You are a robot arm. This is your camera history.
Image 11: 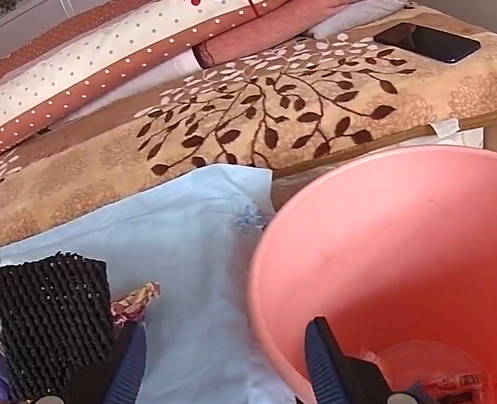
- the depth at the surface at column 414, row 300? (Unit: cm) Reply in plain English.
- It's 36.1 centimeters away.
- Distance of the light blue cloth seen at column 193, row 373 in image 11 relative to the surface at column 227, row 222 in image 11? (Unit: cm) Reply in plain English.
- Approximately 13.7 centimeters.
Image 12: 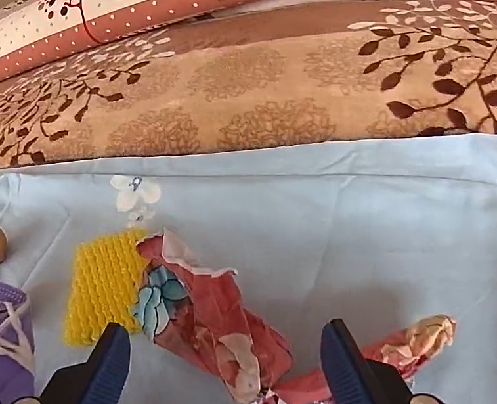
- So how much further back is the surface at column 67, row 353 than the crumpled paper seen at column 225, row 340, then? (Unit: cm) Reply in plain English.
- It's 7.1 centimeters farther away.
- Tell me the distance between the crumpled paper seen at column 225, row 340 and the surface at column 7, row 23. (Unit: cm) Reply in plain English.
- Estimated: 77.8 centimeters.
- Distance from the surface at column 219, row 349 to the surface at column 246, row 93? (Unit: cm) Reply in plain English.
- They're about 27.2 centimeters apart.
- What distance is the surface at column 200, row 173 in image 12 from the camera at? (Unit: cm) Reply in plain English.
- 28.8 centimeters, roughly.
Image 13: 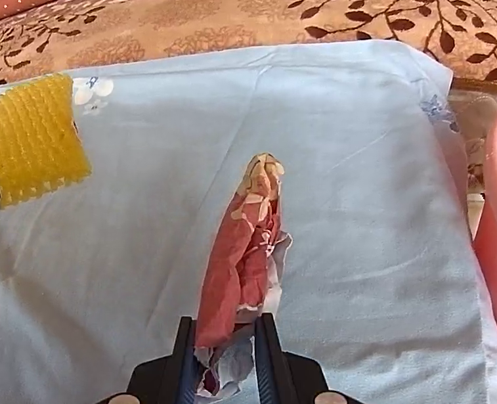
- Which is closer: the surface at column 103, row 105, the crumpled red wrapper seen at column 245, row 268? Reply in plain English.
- Closer: the crumpled red wrapper seen at column 245, row 268
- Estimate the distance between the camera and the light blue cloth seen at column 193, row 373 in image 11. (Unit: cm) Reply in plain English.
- Depth: 23.4 centimeters.
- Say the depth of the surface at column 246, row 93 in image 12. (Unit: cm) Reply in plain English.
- Its depth is about 36.5 centimeters.
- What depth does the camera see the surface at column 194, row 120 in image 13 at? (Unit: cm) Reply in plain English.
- About 28.2 centimeters.
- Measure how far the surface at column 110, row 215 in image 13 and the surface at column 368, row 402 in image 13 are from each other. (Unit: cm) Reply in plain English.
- They're about 17.0 centimeters apart.
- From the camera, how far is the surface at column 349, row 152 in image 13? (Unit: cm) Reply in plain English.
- 23.8 centimeters from the camera.
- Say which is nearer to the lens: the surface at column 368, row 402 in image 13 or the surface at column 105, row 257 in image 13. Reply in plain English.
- Pretty sure it's the surface at column 368, row 402 in image 13.
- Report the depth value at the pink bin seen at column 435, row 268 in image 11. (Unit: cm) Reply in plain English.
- Roughly 33.6 centimeters from the viewpoint.
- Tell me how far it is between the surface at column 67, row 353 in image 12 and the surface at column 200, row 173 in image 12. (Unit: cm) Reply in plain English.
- Just about 15.2 centimeters.
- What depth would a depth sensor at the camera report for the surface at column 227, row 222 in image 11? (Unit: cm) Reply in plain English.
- 33.6 centimeters.
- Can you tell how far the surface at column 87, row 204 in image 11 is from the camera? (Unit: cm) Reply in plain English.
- Approximately 45.6 centimeters.
